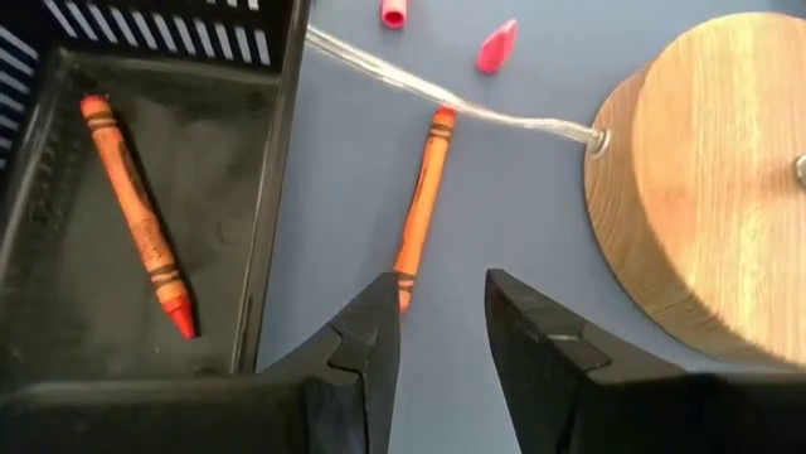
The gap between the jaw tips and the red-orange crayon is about 10.9cm.
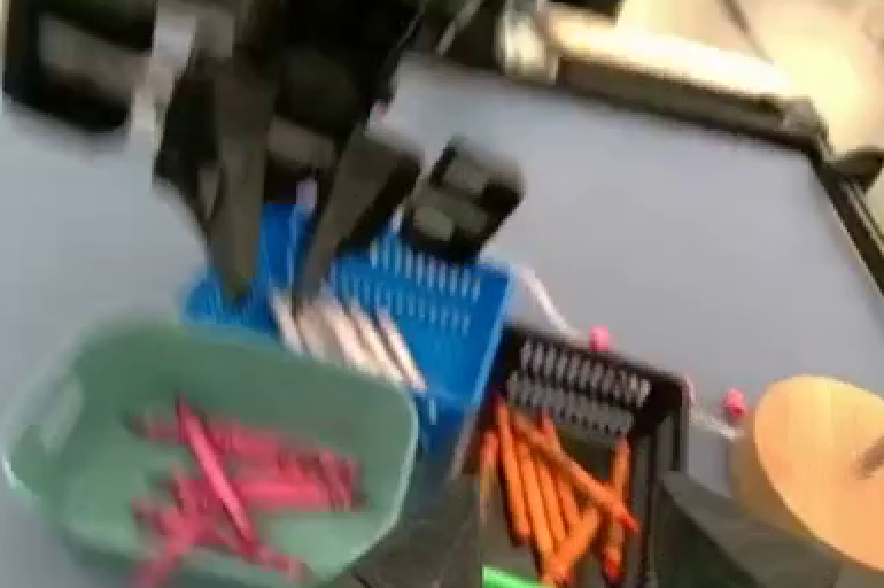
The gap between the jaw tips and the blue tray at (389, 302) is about 36.9cm.
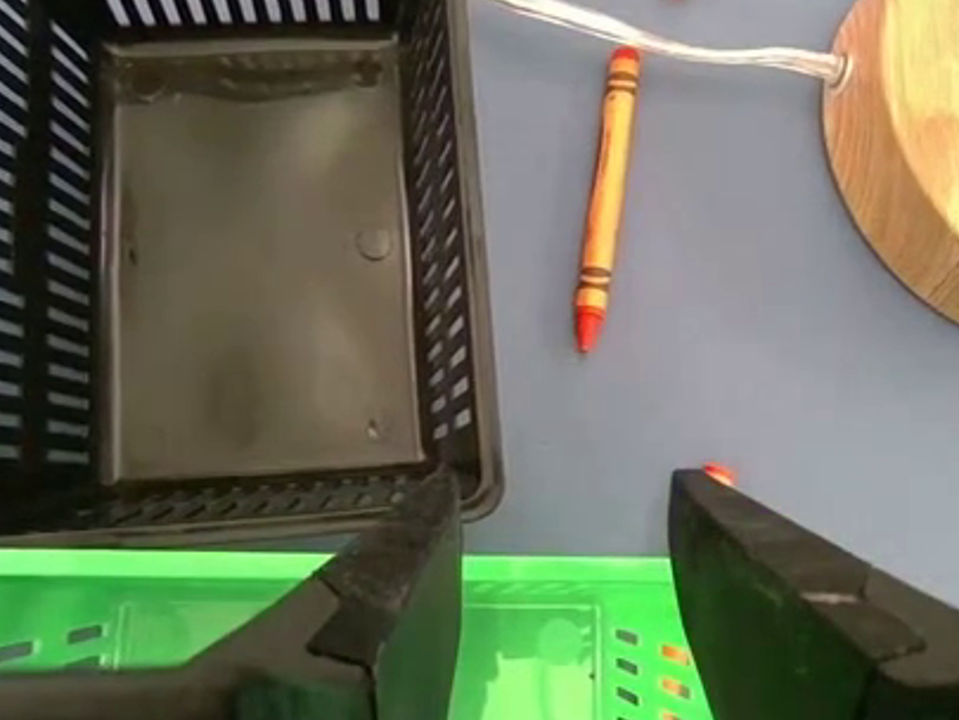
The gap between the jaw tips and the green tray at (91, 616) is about 13.2cm.
